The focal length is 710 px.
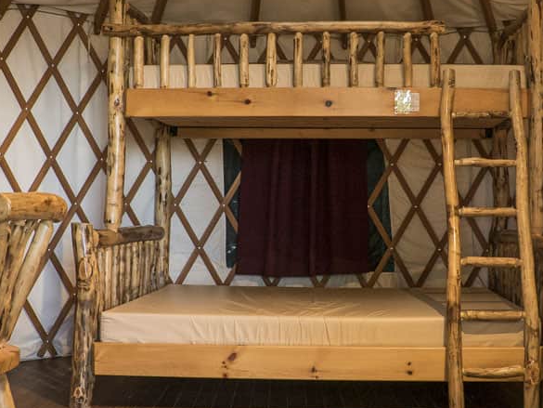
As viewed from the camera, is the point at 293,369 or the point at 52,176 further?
the point at 52,176

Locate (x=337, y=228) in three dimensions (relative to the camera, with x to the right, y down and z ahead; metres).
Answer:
(0.39, 0.14, 4.13)

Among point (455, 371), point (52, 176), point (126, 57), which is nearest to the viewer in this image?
point (455, 371)

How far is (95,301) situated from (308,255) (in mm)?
1545

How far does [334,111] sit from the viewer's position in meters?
2.92

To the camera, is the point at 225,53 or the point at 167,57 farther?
the point at 225,53

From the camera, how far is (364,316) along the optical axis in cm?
282

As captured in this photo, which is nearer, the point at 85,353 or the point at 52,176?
the point at 85,353

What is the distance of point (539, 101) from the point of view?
288 cm

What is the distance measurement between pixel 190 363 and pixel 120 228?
30.8 inches

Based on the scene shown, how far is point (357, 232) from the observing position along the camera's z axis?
4149 mm

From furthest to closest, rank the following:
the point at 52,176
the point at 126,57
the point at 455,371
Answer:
the point at 52,176, the point at 126,57, the point at 455,371

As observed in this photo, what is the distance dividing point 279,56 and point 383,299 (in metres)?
1.70

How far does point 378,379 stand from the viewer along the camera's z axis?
2758mm

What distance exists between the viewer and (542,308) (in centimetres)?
279

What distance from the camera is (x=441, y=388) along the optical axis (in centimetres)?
326

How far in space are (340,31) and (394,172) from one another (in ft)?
4.49

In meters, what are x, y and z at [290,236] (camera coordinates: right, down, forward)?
(0.12, 0.19, 4.17)

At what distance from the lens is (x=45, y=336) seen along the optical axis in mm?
4030

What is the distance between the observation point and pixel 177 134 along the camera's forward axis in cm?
392

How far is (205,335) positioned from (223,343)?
77 mm

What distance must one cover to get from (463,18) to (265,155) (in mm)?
1430

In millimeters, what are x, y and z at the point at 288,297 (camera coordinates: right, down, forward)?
(83, 443, 3382)
